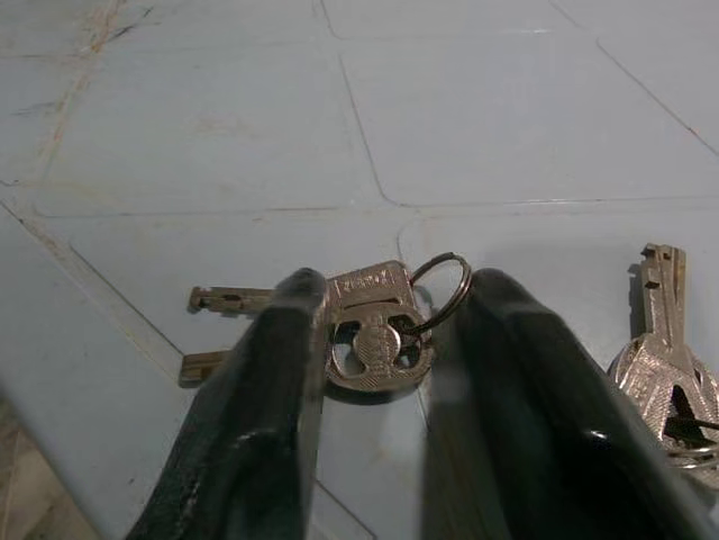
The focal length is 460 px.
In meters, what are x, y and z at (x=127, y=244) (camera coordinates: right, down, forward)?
(-0.062, -0.006, 0.121)

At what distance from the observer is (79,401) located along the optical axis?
0.302ft

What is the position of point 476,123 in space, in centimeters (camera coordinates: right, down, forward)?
(4.1, -4.8, 15.1)

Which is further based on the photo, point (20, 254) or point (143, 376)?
point (20, 254)

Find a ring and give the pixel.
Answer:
(464,282)

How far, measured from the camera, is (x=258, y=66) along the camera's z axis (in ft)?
0.59

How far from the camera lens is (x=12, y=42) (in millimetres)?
204

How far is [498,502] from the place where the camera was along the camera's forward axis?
79 mm

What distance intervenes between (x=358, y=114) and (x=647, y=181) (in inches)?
3.68

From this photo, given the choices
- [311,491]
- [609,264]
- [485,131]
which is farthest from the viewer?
[485,131]

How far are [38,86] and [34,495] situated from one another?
0.532 ft

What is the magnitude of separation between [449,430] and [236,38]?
0.19 m

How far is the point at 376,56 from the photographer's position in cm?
18.3

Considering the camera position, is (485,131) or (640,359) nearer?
(640,359)

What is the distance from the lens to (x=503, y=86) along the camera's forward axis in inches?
6.53

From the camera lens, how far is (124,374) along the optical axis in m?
0.10

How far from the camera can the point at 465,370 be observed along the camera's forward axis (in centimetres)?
9.6

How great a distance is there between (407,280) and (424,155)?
0.05 metres
